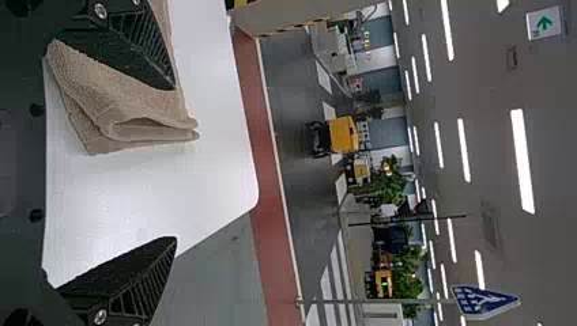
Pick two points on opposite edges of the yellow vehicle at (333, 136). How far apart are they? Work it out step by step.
Physical size ≈ 53.7 cm
Endpoints: (331, 120), (336, 152)
Size in pixels = sqrt((336 - 331)^2 + (152 - 120)^2) = 32 px
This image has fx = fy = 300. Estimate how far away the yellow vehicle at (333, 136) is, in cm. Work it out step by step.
Distance = focal length * physical size / size in pixels = 300 * 53.7 / 32 = 503.4 cm
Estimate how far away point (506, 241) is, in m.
4.423
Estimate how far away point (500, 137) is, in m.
4.150
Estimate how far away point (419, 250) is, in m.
13.017
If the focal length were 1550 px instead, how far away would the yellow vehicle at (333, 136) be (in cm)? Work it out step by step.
Distance = focal length * physical size / size in pixels = 1550 * 53.7 / 32 = 2601.1 cm
